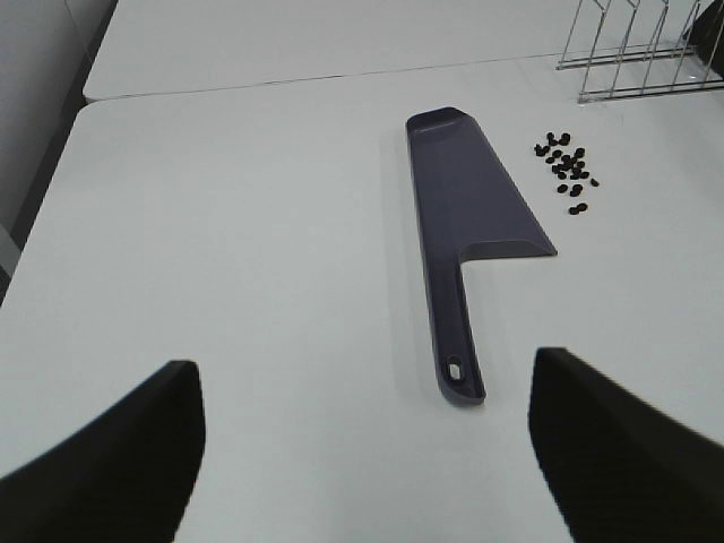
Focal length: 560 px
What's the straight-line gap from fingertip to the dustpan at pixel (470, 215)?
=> 37.8cm.
